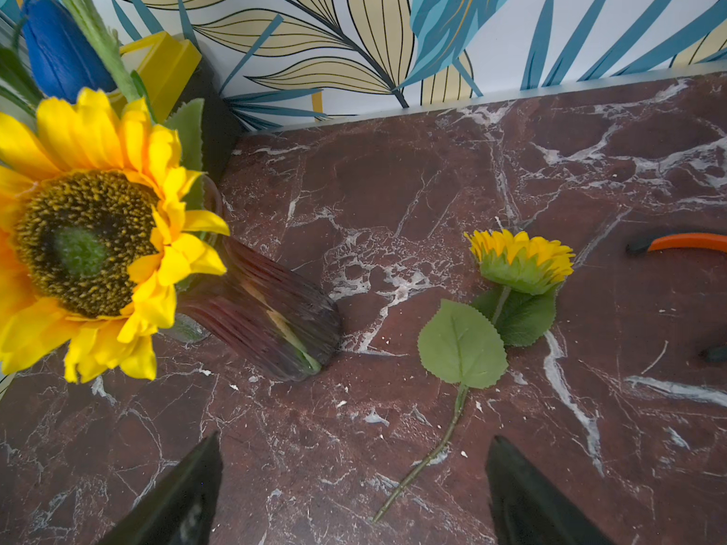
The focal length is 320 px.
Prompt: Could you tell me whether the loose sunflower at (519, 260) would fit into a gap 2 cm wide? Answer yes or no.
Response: No.

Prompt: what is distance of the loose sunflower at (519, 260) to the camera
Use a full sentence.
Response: The depth of the loose sunflower at (519, 260) is 27.6 cm.

